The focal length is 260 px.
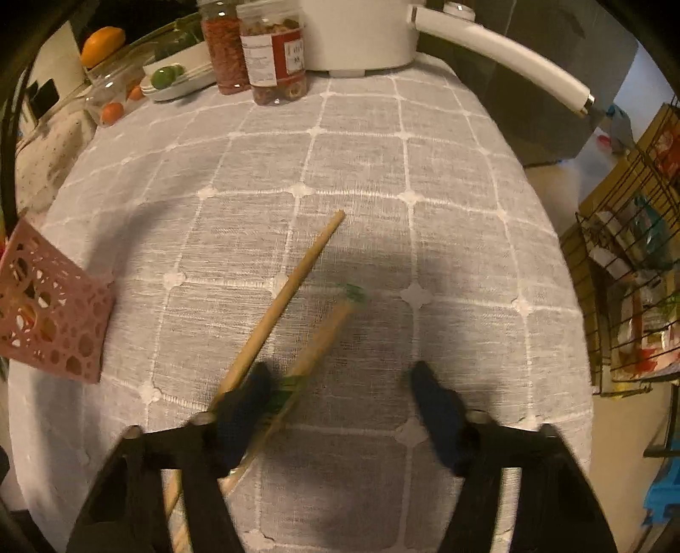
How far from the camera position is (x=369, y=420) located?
0.112 metres

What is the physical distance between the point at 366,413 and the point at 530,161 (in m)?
0.903

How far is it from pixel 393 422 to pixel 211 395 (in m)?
0.091

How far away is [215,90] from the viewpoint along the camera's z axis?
224mm

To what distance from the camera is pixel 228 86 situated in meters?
0.209

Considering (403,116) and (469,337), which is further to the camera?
(403,116)

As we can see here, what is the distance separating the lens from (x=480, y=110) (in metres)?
0.204

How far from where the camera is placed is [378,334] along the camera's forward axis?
127mm

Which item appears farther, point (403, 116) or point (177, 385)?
point (403, 116)

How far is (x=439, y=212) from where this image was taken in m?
0.153

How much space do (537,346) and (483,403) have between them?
0.167 ft

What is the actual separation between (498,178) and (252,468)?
25.2cm

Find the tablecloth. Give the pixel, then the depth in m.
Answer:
(425, 212), 0.153 m

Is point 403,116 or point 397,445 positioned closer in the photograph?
point 397,445

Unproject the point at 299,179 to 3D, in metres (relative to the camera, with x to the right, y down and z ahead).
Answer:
(-0.029, -0.081, 0.162)

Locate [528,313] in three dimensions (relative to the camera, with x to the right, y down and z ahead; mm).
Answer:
(113, 9, 129)

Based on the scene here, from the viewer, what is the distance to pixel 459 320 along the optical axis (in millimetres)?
129

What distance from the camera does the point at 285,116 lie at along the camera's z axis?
0.628ft
